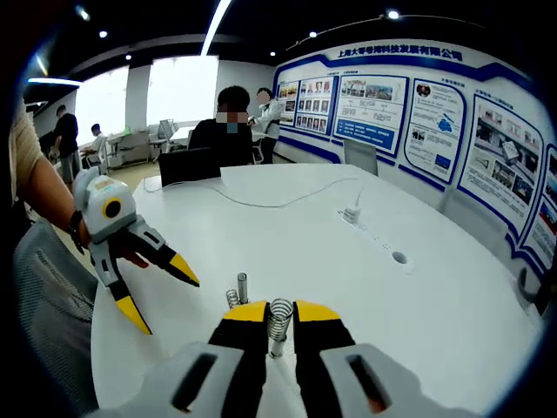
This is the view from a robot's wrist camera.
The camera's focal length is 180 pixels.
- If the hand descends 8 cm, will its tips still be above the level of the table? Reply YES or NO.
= YES
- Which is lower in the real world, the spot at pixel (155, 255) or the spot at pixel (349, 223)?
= spot at pixel (349, 223)
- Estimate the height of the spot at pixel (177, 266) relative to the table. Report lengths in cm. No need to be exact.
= 6
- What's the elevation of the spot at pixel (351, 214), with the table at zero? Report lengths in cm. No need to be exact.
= 3
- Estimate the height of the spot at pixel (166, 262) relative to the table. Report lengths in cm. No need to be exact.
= 7
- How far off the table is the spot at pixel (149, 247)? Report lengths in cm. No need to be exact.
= 8
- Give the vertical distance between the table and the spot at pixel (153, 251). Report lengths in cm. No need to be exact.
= 8
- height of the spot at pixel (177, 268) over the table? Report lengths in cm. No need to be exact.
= 6
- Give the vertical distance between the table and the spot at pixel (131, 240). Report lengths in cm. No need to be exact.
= 8
